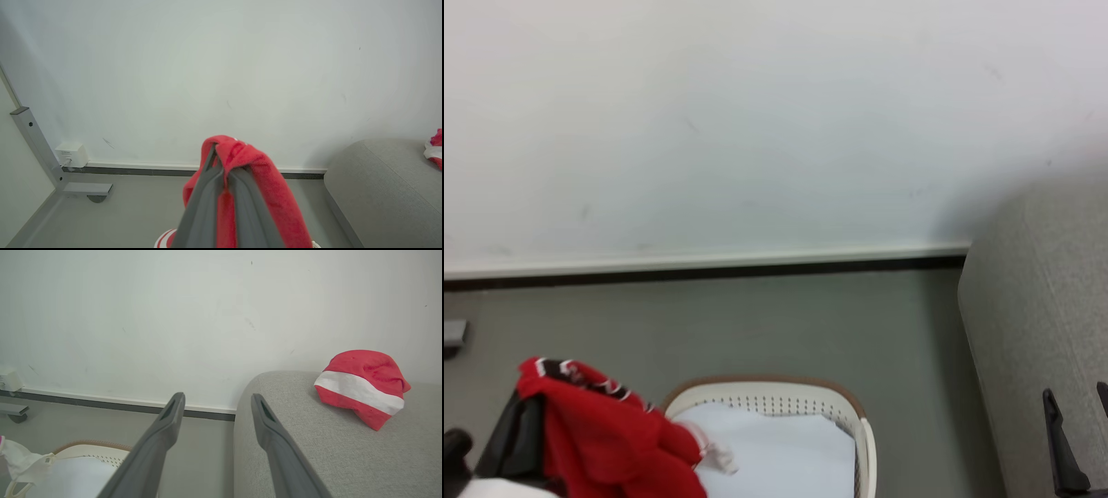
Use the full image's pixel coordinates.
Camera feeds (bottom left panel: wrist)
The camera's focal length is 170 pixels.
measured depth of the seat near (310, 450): 244 millimeters.
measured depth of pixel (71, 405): 778 millimeters.
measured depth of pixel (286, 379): 416 millimeters.
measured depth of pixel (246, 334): 563 millimeters.
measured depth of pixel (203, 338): 579 millimeters.
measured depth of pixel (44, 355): 661 millimeters.
